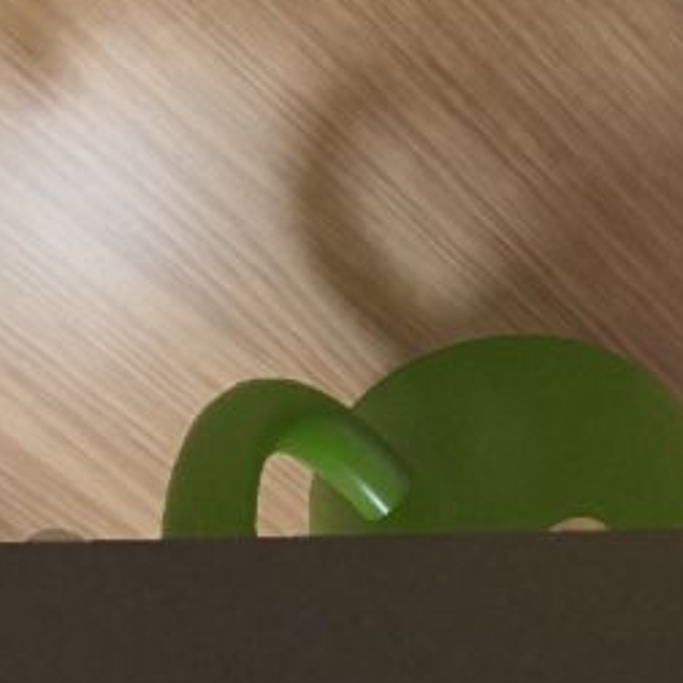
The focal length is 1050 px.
Depth reading at the point at (6,101) (centimetres)?
15.0
Now determine: the point at (47,272) or the point at (581,486), which is farther from the camera?
point at (47,272)
Is the point at (567,443) more distant from the camera than 30 cm? True or false?
False.
